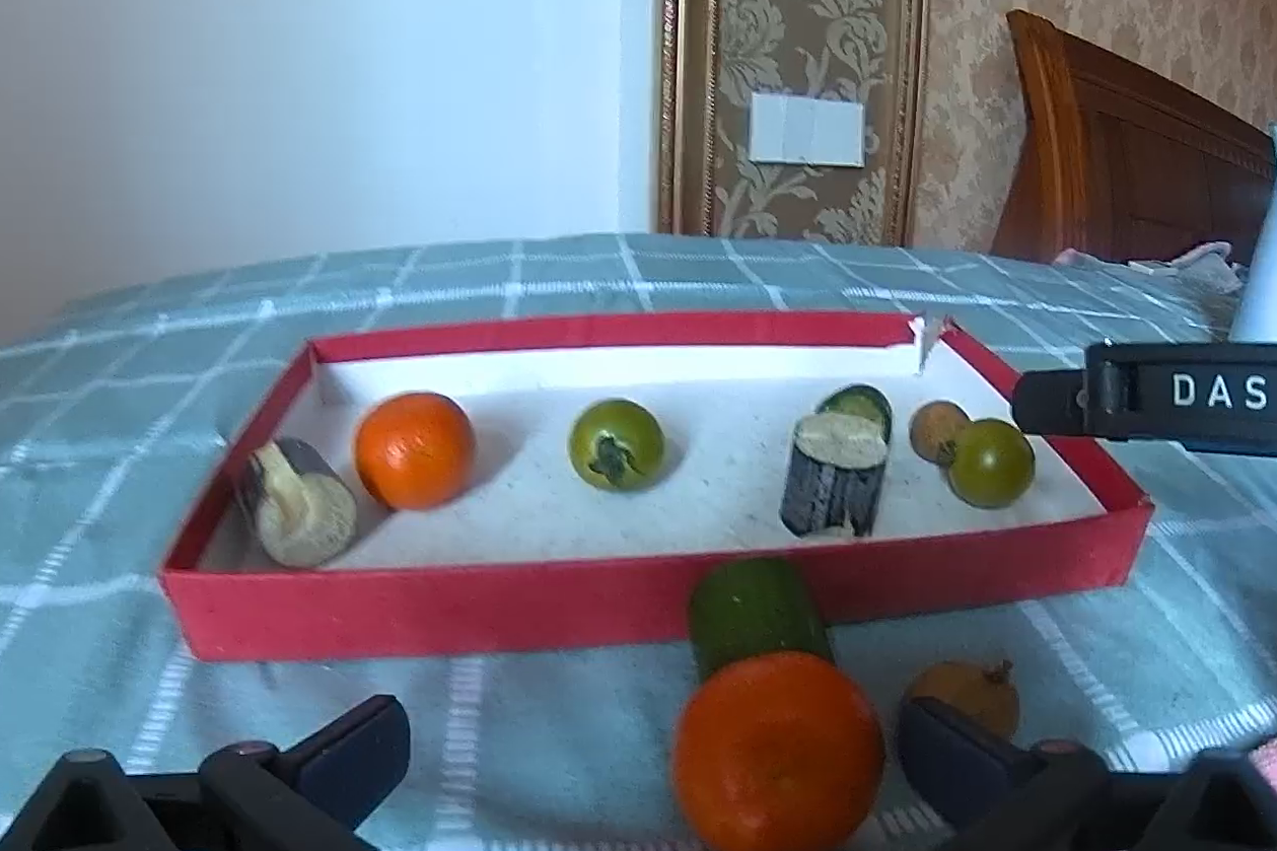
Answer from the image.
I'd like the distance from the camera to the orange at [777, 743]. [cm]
13.2 centimeters
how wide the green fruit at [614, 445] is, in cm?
3.3 centimeters
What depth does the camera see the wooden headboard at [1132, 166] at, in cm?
105.0 centimeters
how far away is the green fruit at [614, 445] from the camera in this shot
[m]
0.255 meters
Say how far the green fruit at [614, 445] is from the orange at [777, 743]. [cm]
14.5 centimeters
